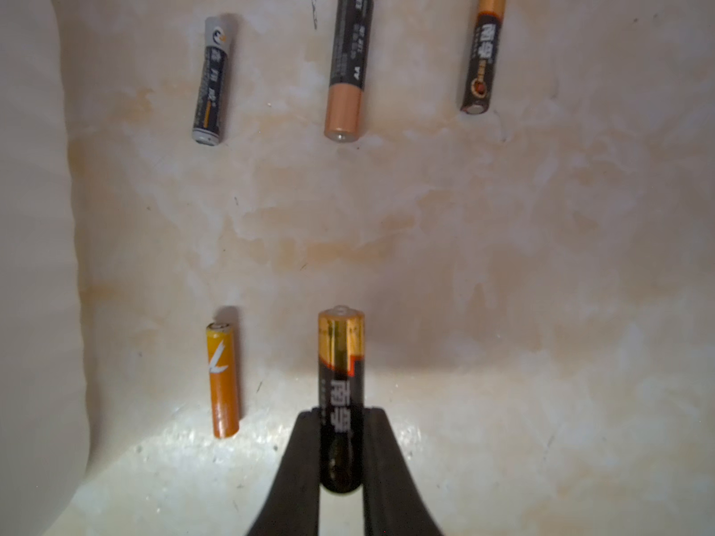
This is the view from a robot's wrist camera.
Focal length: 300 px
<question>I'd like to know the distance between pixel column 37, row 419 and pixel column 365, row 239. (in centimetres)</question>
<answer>13.3 cm</answer>
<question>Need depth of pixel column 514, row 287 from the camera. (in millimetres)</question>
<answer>139 mm</answer>
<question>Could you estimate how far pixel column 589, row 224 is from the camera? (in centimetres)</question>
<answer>14.1 cm</answer>
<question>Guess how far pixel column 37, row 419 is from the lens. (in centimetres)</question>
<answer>9.7 cm</answer>
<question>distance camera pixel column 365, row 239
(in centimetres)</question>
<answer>13.1 cm</answer>
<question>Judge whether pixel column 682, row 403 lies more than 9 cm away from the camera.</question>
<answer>yes</answer>
